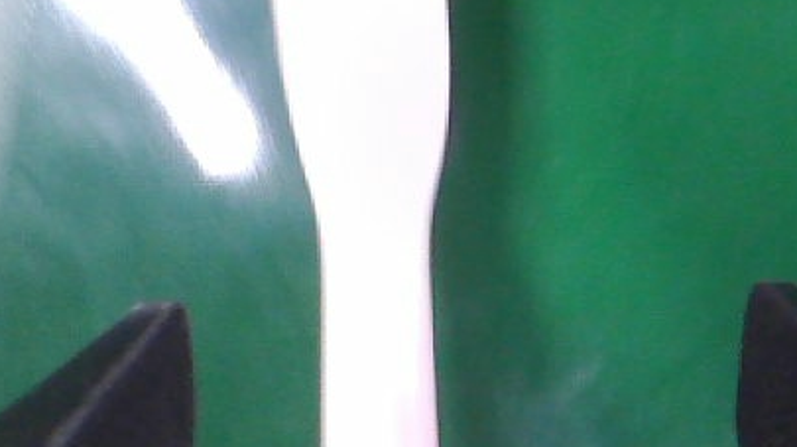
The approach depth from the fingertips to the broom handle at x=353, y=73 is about 90 millimeters.
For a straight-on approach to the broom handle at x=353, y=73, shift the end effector 21 millimeters to the left and 7 millimeters up.
